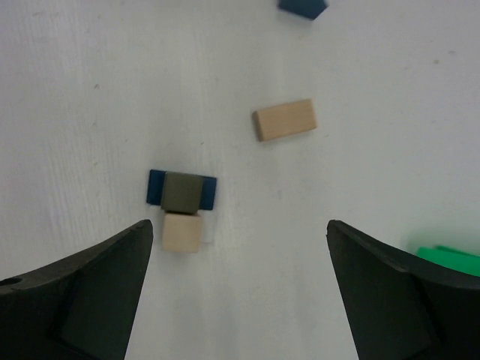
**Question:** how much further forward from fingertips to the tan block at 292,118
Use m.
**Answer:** About 0.147 m.

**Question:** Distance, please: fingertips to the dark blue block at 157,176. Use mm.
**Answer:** That's about 126 mm.

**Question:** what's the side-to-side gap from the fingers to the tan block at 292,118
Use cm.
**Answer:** 4.6 cm to the right or so.

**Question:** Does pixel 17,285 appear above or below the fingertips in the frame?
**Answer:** Pixel 17,285 appears below the fingertips in the frame.

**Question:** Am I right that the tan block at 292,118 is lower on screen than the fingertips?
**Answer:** No.

